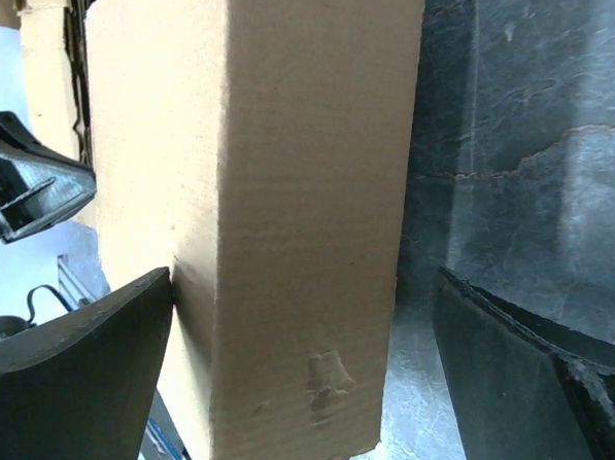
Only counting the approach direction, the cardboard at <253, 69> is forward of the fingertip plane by 12 millimeters.
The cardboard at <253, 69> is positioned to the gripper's left.
